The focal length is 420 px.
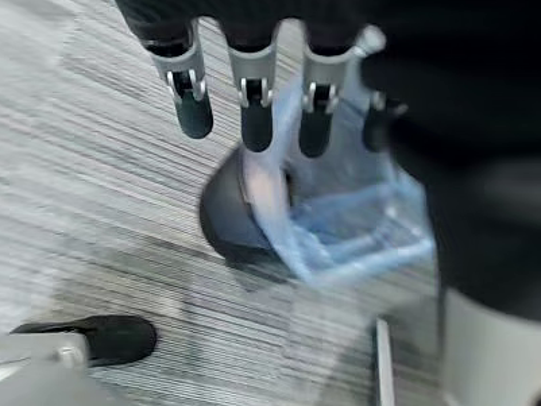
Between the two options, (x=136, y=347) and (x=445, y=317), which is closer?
(x=445, y=317)

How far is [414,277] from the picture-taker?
775 mm

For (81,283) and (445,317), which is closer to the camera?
(445,317)

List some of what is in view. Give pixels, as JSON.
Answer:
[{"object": "small bin", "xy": [333, 207]}]

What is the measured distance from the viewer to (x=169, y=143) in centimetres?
68.1

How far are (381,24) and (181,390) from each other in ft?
2.143

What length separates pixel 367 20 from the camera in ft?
0.222

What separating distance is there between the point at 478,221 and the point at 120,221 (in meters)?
0.632

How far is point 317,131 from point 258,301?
52.9cm

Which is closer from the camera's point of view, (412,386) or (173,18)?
(173,18)

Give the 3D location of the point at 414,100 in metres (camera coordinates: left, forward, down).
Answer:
(-0.022, 0.062, -0.016)

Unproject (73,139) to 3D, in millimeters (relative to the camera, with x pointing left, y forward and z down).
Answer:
(277, 645, -90)

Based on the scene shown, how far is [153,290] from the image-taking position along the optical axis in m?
0.638

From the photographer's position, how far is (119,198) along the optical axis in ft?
2.120

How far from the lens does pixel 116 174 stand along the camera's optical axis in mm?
652

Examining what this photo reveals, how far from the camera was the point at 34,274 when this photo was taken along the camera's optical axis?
60.3 cm

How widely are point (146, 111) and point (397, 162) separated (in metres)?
0.656

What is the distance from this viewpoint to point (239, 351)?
659mm
